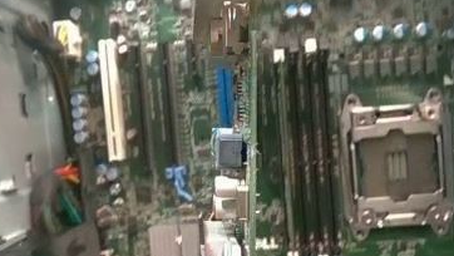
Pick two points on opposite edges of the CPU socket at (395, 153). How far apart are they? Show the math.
Actual size ≈ 8.4 cm
Edge pixels: (392, 105), (400, 226)
Size in pixels = sqrt((400 - 392)^2 + (226 - 105)^2) = 121 px
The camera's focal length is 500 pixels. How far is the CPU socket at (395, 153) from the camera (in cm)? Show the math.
Distance = focal length * actual size / size in pixels = 500 * 8.4 / 121 = 34.7 cm
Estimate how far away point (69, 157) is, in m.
0.349
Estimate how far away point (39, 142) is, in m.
0.329
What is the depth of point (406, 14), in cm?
33.8
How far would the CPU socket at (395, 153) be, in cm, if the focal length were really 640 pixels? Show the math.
Distance = focal length * actual size / size in pixels = 640 * 8.4 / 121 = 44.4 cm
